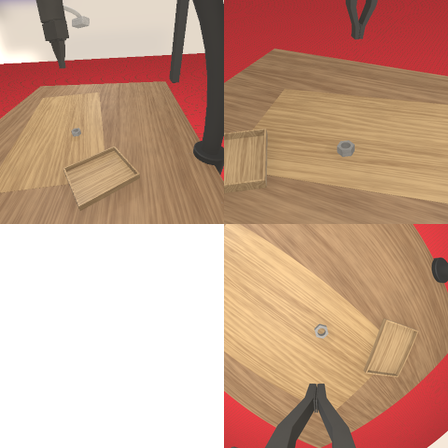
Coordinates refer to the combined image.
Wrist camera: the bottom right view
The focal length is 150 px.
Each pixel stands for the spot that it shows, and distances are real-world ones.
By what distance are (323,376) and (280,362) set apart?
136mm

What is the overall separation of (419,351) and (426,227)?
1250 mm

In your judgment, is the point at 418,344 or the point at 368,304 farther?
the point at 418,344

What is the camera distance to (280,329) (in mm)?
363

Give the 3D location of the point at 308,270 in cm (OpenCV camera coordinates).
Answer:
(-6.6, -16.3, 32.8)

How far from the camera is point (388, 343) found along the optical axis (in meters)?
0.433

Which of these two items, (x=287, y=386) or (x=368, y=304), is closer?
(x=368, y=304)

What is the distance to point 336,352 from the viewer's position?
414 mm

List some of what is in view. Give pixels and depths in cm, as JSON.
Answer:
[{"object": "tray", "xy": [390, 349], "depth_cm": 44.3}, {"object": "nut", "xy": [322, 334], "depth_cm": 37.9}]

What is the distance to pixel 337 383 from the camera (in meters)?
0.450

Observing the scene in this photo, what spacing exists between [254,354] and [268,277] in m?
0.219

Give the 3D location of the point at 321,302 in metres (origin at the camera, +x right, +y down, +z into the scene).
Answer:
(-0.035, -0.085, 0.361)

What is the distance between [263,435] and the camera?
131.9cm

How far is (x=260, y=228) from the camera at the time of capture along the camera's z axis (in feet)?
0.873

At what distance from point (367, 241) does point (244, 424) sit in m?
1.905

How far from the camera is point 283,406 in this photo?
1.472 feet

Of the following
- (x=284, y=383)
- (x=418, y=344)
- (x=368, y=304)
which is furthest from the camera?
(x=418, y=344)

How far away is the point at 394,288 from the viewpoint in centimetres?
38.4
